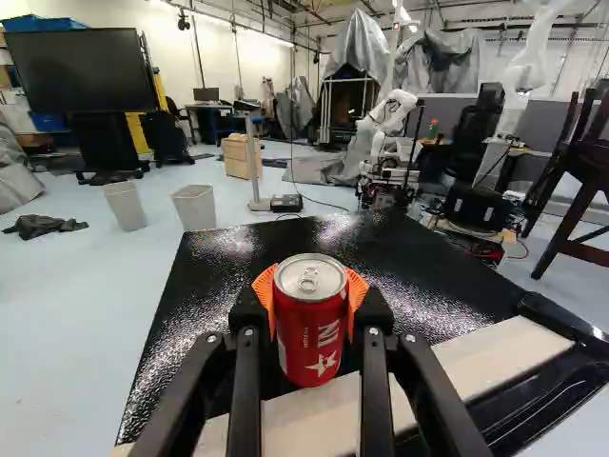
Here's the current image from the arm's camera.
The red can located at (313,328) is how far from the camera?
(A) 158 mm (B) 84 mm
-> (A) 158 mm
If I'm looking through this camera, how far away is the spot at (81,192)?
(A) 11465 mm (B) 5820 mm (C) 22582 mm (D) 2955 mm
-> (D) 2955 mm
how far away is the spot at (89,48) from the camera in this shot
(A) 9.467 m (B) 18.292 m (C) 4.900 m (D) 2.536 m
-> (D) 2.536 m
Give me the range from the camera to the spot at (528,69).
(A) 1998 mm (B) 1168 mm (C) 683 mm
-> (B) 1168 mm
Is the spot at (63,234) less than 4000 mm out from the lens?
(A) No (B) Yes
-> (B) Yes
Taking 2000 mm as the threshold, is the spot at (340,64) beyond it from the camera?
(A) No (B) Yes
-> (B) Yes
